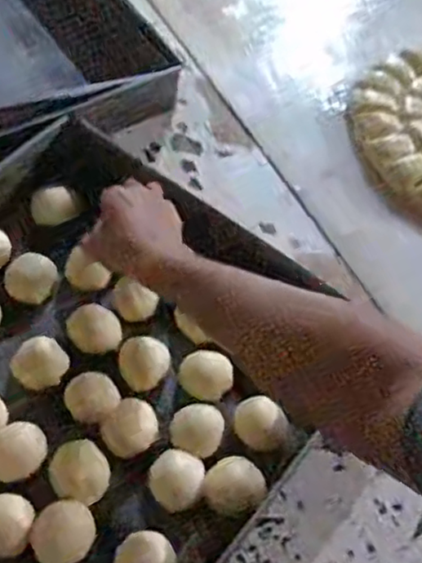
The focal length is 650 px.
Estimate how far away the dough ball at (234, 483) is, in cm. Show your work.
Edge pixels: (202, 486), (267, 486)
Real size ~ 5.5 cm
Size in the image = 267 - 202 = 65 px
Distance from the camera = focal length * real size / size in the image = 650 * 5.5 / 65 = 55.0 cm
